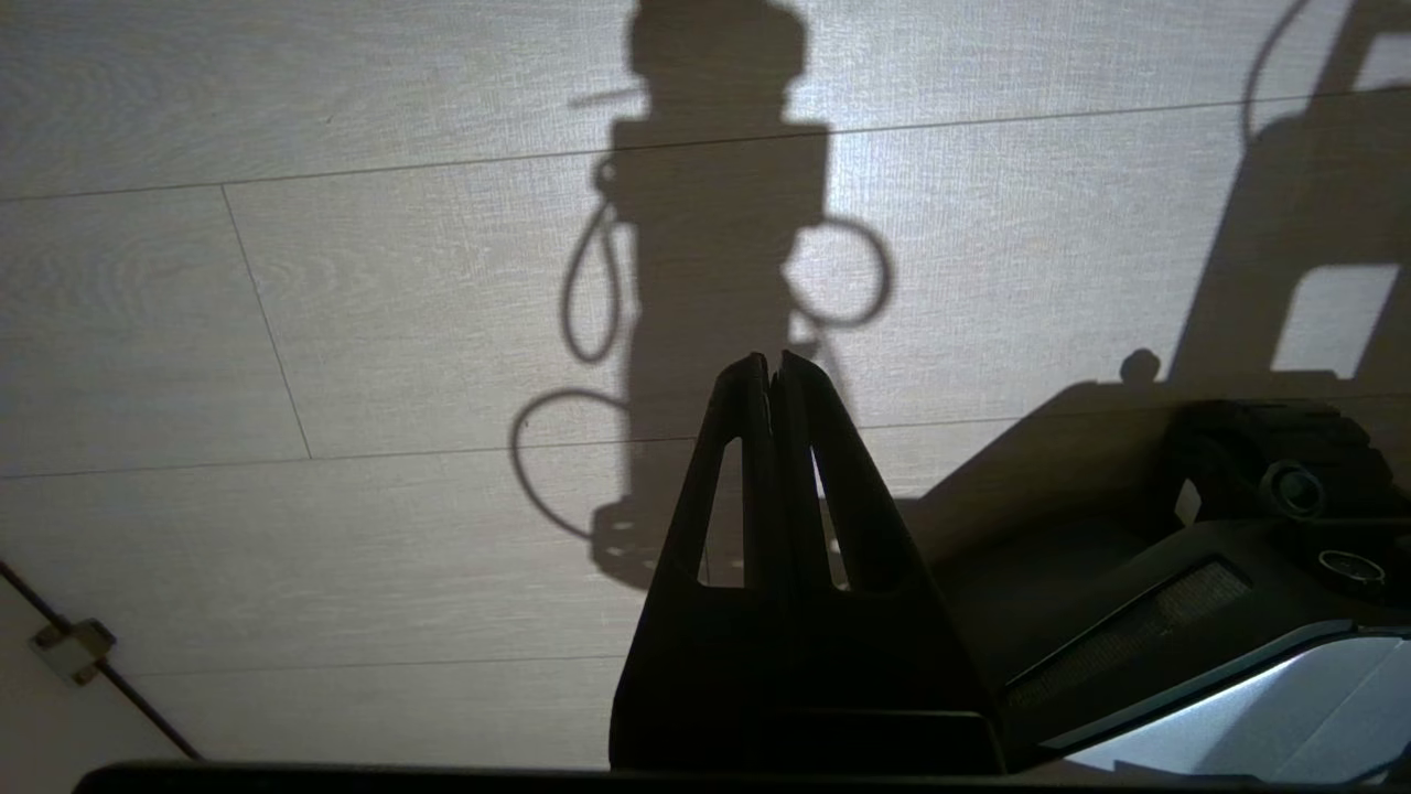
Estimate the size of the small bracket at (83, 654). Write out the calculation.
Actual span ≈ 5.6 cm
Endpoints: (51, 622), (101, 672)
Apparent span = √((101 − 51)² + (672 − 622)²) = 71 px
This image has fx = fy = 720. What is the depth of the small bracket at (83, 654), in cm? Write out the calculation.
Depth = focal length × actual span / apparent span = 720 × 5.6 / 71 = 56.8 cm
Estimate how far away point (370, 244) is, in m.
0.46
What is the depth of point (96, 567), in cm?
57.7
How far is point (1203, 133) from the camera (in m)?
0.42
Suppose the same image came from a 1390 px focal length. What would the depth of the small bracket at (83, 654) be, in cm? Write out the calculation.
Depth = focal length × actual span / apparent span = 1390 × 5.6 / 71 = 109.6 cm
